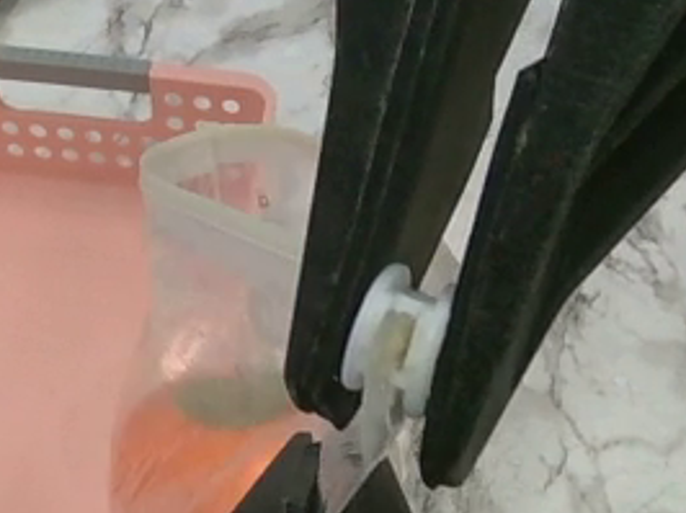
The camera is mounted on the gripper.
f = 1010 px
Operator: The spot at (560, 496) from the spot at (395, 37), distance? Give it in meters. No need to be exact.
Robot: 0.41 meters
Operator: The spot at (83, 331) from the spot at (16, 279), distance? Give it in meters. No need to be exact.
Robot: 0.05 meters
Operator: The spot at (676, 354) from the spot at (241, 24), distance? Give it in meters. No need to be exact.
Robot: 0.34 meters
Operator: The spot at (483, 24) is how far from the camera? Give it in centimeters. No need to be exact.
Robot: 12 centimeters
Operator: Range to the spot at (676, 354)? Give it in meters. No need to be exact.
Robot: 0.54 meters
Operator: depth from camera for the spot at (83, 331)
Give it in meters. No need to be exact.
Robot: 0.52 meters
